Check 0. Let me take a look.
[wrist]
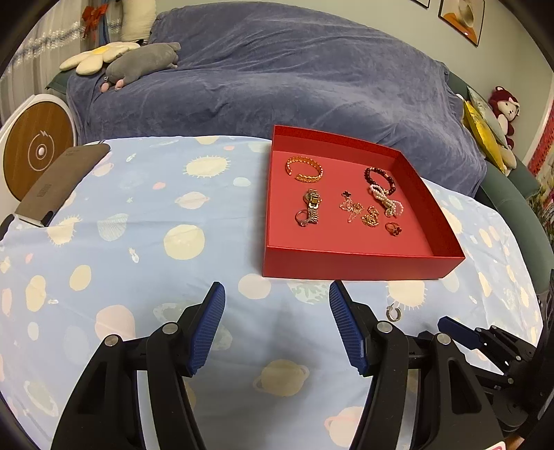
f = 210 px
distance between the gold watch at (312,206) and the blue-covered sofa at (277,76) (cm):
82
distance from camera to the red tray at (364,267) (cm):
19
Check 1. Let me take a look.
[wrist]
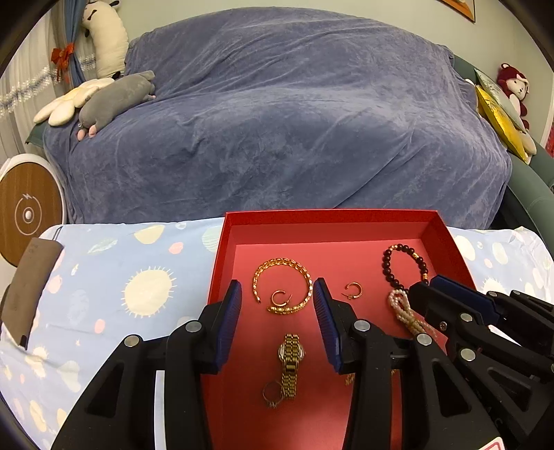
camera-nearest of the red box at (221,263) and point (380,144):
red box at (221,263)
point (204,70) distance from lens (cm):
75
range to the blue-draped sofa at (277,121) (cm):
56
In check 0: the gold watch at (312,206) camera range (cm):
27
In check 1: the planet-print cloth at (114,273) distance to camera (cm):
20
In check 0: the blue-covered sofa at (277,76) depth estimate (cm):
76
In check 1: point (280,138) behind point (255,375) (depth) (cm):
43
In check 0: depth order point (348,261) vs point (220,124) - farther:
point (220,124)
